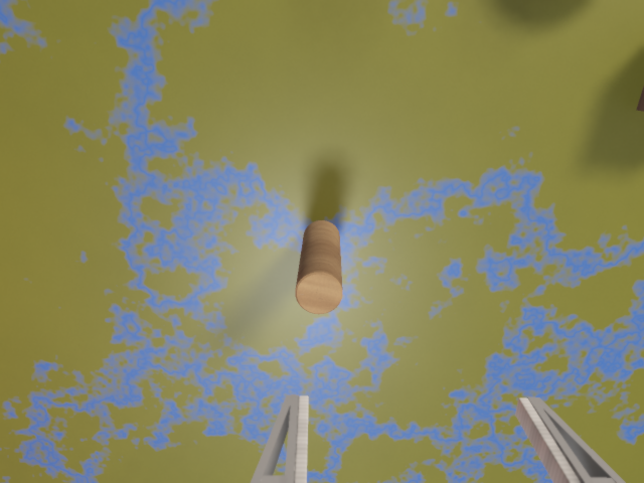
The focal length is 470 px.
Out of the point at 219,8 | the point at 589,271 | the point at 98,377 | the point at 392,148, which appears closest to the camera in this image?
the point at 219,8

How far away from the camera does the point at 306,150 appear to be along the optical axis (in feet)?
0.81

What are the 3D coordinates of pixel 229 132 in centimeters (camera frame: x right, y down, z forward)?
(-4.7, -5.6, 24.5)

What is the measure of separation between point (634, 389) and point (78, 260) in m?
0.35

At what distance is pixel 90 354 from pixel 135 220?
9.8 centimetres

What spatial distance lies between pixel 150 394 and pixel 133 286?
7.9 centimetres

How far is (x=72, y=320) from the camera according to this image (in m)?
0.29

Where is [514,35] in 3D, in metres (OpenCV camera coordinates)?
(0.092, -0.098, 0.225)

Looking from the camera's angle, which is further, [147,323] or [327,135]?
[147,323]

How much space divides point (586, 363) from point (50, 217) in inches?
12.91

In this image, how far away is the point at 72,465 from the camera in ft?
1.09

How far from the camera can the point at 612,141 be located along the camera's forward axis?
9.57 inches

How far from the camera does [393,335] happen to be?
0.29m

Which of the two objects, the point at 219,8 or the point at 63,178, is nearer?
the point at 219,8

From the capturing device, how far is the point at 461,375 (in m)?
0.30

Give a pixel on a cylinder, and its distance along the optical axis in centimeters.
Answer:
(320, 269), 20.2 centimeters

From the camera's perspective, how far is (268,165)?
251mm

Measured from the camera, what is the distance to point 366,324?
0.29 meters
